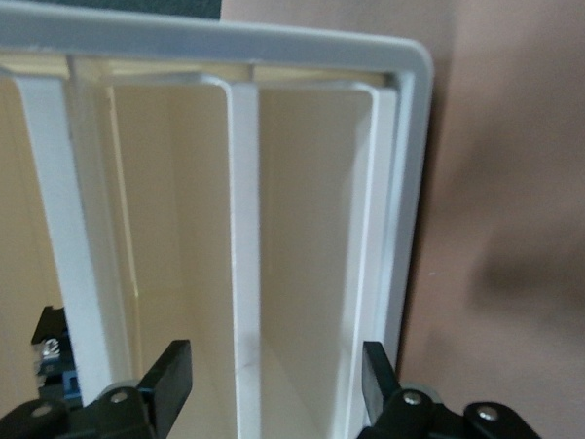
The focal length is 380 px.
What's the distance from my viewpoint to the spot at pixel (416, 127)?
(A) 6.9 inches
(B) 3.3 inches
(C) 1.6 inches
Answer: A
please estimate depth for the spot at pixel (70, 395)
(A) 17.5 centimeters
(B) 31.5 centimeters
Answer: A
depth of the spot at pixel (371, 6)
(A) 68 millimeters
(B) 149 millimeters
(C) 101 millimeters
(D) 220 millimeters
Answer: D
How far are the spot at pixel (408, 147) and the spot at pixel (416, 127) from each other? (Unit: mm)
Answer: 10 millimeters
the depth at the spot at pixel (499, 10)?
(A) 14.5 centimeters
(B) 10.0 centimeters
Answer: A
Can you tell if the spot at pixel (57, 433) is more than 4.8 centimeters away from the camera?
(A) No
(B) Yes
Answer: B
